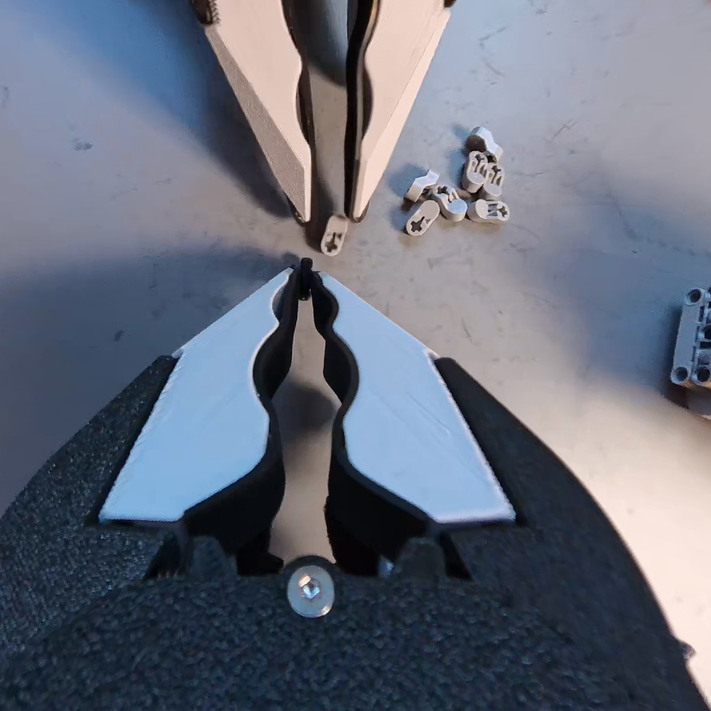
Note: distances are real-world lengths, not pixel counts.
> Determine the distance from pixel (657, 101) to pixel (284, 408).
Approx. 212 millimeters.
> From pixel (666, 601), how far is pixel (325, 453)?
Approx. 137 millimeters.
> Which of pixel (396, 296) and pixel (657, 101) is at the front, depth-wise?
Pixel (396, 296).
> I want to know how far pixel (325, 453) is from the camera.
Approx. 152 millimeters.
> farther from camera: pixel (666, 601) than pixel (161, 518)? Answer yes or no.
Yes.
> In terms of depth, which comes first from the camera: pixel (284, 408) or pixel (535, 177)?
Pixel (284, 408).
